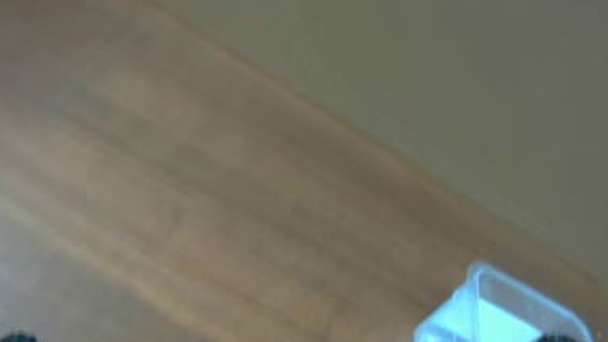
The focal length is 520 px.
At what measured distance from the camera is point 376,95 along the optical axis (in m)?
0.669

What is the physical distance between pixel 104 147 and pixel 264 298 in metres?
0.199

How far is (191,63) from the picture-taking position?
2.054 ft

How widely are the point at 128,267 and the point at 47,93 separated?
0.199 m

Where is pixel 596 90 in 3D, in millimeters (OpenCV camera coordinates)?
(326, -90, 586)

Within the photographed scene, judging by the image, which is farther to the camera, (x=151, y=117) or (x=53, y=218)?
(x=151, y=117)

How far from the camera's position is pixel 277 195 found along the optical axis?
54.3 cm

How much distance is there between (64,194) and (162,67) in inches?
8.87

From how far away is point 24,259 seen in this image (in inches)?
14.38

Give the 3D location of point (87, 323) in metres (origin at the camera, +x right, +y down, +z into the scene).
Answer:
(-0.152, 0.107, 0.356)

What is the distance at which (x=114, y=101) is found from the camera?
51.9 cm

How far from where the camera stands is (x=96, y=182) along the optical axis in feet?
1.446

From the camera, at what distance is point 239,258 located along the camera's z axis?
0.462m

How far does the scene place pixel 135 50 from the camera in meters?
0.591

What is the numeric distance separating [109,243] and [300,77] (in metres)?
0.362

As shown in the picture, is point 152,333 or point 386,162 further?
point 386,162

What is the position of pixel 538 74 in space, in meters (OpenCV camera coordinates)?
(0.265, -0.110, 0.595)

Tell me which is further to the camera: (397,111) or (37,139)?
(397,111)

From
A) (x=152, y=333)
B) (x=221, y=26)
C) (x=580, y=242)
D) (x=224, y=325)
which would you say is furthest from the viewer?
(x=580, y=242)

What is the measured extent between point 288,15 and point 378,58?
12.1 centimetres

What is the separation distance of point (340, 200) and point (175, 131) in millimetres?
195

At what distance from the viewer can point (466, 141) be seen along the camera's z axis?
67.4cm

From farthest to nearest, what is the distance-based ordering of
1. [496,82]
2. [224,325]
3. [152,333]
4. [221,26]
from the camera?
[221,26]
[496,82]
[224,325]
[152,333]
